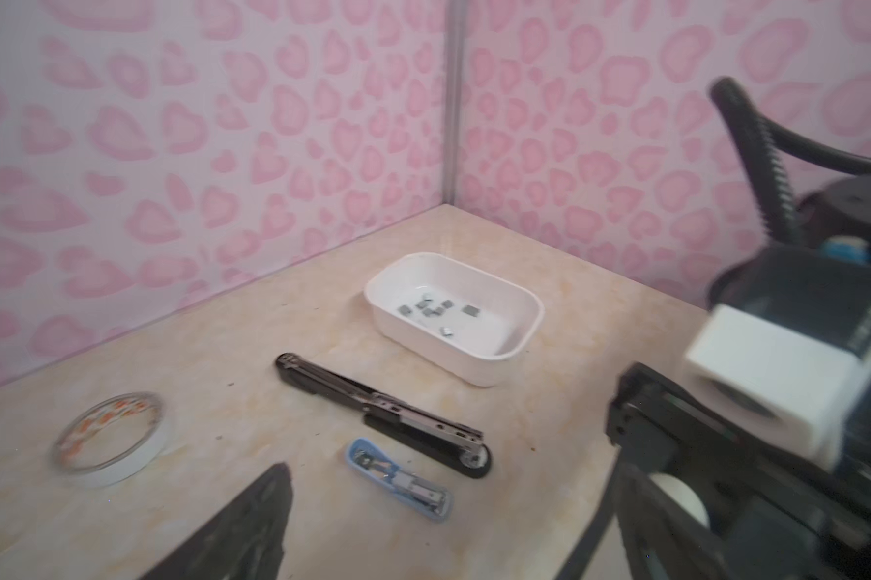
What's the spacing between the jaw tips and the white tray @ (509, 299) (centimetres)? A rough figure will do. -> ~43 centimeters
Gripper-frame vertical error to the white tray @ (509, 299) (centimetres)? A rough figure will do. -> down by 15 centimeters
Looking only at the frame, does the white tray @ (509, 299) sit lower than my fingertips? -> no
